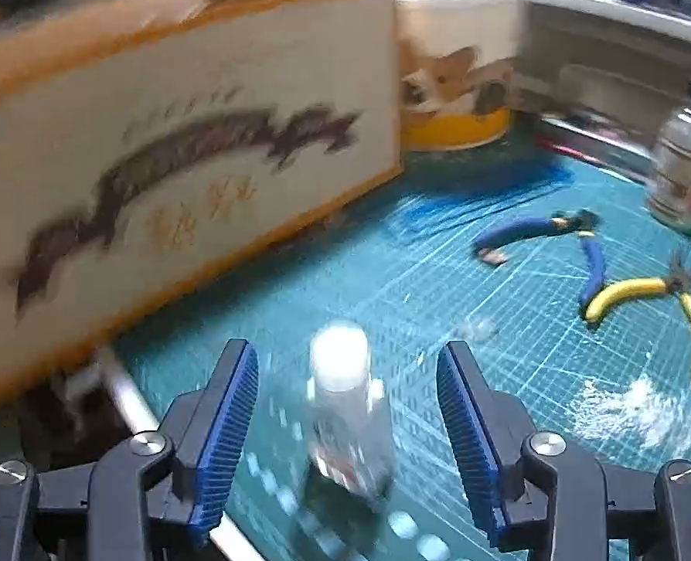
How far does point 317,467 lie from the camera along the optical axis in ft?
0.624

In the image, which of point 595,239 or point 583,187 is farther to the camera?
point 583,187

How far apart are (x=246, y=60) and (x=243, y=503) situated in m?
0.212

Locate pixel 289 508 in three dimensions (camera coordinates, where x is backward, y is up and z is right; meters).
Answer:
(-0.176, -0.092, -0.022)

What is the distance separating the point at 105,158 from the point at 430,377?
7.31 inches

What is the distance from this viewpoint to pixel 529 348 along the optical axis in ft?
0.757

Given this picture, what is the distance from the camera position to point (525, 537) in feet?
0.215

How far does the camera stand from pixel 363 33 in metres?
0.272

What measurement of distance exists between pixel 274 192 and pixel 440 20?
0.176 metres

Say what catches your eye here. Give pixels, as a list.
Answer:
- small clear bottle [347, 416]

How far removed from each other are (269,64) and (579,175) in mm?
268

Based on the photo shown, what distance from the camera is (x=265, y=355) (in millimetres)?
239

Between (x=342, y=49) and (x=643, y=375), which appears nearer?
(x=643, y=375)

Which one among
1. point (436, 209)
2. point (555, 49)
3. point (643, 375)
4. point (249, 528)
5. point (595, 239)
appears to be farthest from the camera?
point (555, 49)

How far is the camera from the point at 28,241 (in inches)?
7.44

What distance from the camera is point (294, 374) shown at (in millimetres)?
229

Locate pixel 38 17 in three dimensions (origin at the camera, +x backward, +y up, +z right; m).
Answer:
(-0.755, 0.547, -0.668)

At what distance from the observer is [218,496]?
0.254 feet
